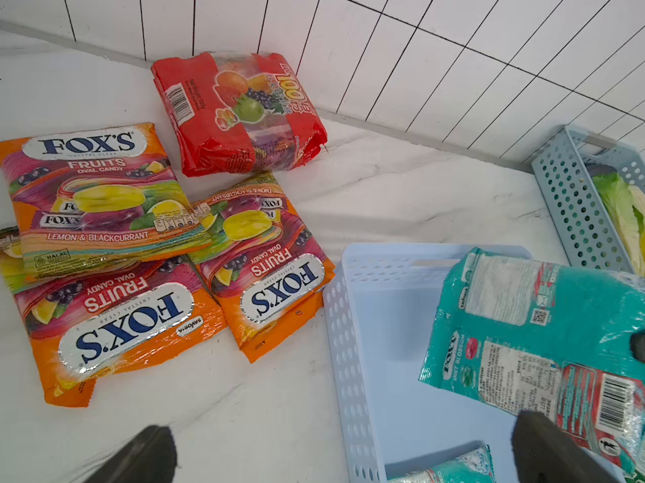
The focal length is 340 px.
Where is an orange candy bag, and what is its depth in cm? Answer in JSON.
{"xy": [265, 266], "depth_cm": 33.6}
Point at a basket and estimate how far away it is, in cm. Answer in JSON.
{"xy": [567, 164], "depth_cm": 56.9}
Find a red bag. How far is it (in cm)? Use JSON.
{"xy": [245, 120], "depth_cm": 36.5}
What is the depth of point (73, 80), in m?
0.376
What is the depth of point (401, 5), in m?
0.389
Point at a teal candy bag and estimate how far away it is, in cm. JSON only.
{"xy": [534, 327], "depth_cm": 26.4}
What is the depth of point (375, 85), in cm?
47.5
